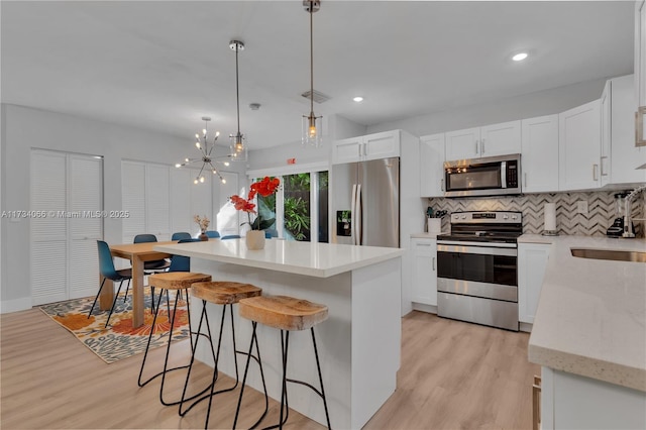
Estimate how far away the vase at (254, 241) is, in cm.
220.7
